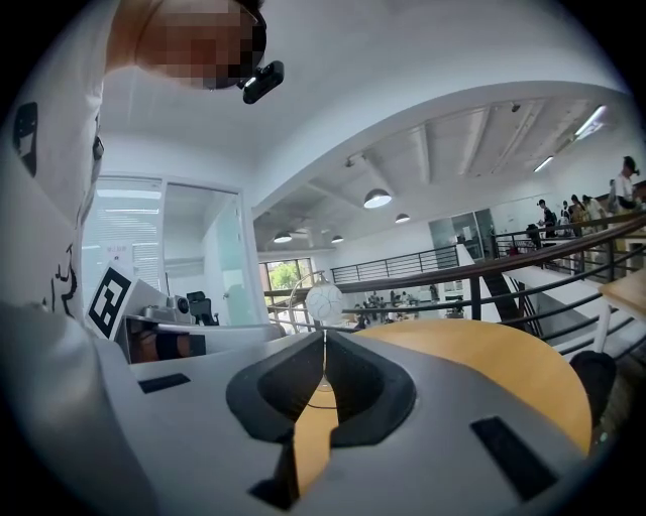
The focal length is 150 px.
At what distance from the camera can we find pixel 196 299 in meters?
2.241

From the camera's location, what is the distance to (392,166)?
3.738 metres

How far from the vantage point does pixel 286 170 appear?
1.579 m

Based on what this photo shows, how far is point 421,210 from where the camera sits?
4762 mm

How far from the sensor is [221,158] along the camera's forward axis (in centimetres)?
166.6

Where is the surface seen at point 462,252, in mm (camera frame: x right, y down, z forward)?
(4301, -191, 3782)

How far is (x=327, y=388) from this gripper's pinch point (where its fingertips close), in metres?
0.509

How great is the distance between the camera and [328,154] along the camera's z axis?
1.258 metres

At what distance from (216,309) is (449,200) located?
291.82 inches

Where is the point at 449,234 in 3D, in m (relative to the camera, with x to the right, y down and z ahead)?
(4.409, -0.855, 4.453)

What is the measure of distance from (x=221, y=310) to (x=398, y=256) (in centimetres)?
586.4

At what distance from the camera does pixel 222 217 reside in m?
2.245

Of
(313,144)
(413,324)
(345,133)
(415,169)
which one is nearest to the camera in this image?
(413,324)

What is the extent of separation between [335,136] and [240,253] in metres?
1.738

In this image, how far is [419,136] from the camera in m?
2.509

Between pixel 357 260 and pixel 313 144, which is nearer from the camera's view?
pixel 313 144

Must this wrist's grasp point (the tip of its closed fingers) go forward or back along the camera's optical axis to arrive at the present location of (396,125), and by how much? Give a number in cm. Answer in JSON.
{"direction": "forward", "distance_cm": 83.2}

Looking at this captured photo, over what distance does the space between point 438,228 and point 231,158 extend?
242.41 inches

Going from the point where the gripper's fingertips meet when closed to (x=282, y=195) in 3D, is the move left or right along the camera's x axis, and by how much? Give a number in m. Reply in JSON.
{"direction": "left", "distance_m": 0.523}

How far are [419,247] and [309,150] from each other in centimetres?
531.6

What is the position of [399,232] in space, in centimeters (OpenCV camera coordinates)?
(292.4, -102.5, 555.3)

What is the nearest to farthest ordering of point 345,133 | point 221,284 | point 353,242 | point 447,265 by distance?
point 345,133 < point 221,284 < point 447,265 < point 353,242

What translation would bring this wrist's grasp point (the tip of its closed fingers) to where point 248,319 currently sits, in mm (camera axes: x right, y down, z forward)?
(-1032, 799, 1808)

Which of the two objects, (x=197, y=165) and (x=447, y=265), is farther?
(x=447, y=265)

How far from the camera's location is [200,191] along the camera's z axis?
1542 millimetres

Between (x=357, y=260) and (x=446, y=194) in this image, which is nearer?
(x=446, y=194)

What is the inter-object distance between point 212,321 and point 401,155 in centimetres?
574.9
